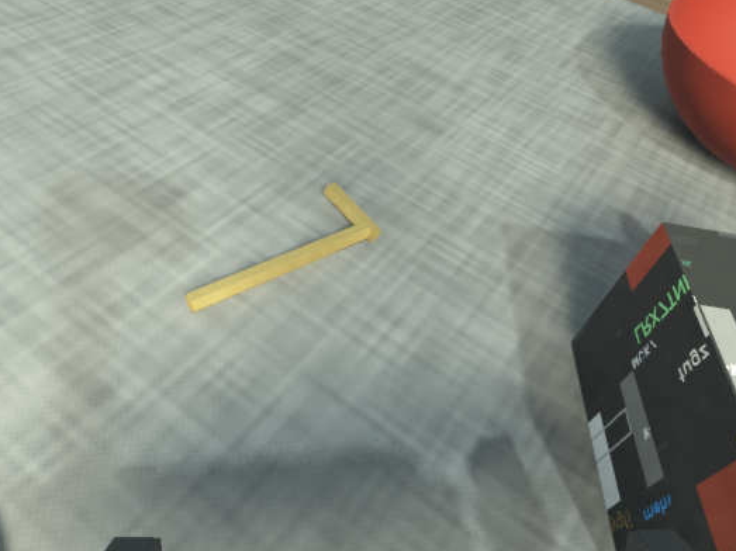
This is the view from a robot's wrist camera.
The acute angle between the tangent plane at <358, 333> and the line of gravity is 90 deg.
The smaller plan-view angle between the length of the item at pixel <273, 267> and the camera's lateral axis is 37 deg.
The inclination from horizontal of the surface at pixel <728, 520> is 90 deg.
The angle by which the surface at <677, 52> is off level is 75 deg.
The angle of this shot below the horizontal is 48 deg.
